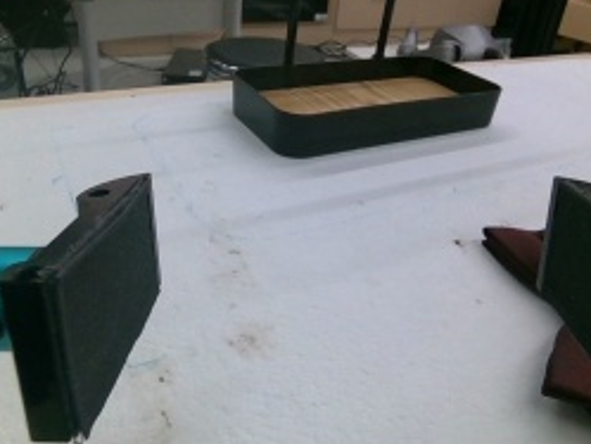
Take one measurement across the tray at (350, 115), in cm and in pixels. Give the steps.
Physical size ≈ 20.1 cm
Edges: (236, 115), (496, 96)
Apparent size = √((496 − 236)² + (115 − 96)²) = 261 px
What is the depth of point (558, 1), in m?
1.384
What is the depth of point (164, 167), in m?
0.310
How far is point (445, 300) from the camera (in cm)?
22.9
